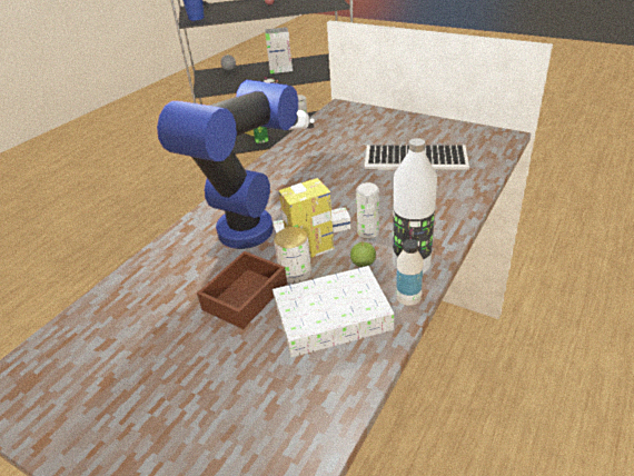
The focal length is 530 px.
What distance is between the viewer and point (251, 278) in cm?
122.3

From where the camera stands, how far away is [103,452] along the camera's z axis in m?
0.910

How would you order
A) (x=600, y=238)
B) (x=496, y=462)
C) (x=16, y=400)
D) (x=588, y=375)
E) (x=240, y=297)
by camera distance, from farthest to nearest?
(x=600, y=238) > (x=588, y=375) > (x=496, y=462) > (x=240, y=297) > (x=16, y=400)

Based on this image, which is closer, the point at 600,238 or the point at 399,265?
the point at 399,265

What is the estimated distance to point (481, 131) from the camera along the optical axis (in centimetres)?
170.6

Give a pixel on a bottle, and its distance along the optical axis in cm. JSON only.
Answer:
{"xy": [414, 202], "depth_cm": 107.6}

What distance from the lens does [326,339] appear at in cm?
103.4

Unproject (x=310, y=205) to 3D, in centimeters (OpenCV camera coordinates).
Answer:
(-1.4, -7.3, 118.3)

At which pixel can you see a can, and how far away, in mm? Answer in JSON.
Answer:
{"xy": [367, 210], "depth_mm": 1253}

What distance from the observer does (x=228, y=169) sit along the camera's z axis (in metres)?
1.168

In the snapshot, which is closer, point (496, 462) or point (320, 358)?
point (320, 358)

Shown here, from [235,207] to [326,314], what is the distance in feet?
1.193

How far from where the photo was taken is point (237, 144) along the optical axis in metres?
2.397

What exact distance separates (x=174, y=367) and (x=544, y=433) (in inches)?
52.81

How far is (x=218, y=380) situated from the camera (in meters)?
1.007

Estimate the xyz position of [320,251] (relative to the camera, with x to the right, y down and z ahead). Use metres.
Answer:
(0.009, 0.033, 1.273)

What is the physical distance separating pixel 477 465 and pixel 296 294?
1.032 metres

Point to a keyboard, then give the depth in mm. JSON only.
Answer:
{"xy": [435, 152], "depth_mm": 1586}

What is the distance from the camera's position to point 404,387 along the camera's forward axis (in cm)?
196.9

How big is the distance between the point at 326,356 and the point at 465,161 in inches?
31.27
